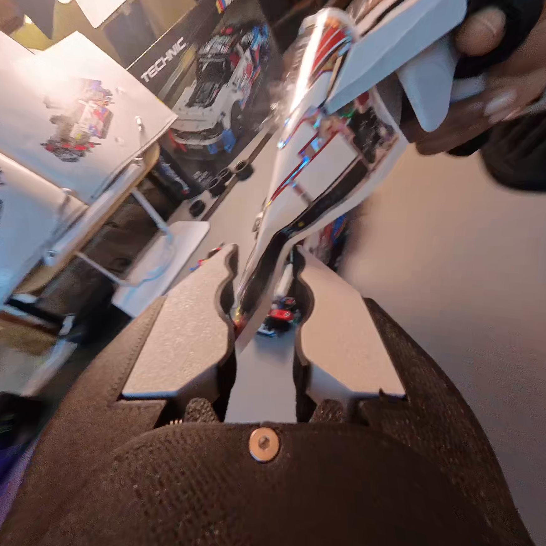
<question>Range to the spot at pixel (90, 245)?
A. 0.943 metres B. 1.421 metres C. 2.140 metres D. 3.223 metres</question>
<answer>D. 3.223 metres</answer>
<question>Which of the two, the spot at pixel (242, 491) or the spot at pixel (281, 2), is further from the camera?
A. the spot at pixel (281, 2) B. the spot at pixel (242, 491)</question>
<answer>A. the spot at pixel (281, 2)</answer>
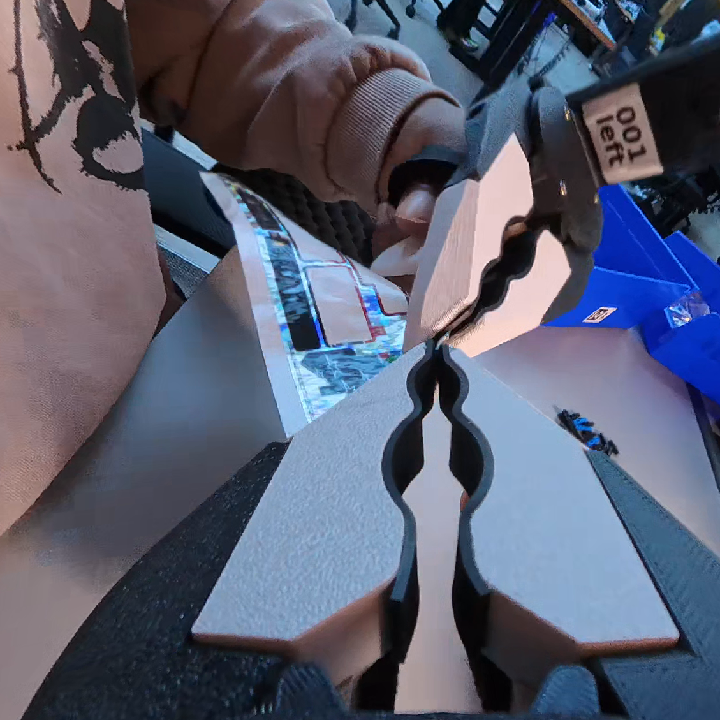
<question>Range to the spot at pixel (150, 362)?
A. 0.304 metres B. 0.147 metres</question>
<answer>A. 0.304 metres</answer>
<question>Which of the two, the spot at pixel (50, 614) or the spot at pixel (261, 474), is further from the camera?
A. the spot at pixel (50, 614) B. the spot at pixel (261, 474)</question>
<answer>A. the spot at pixel (50, 614)</answer>
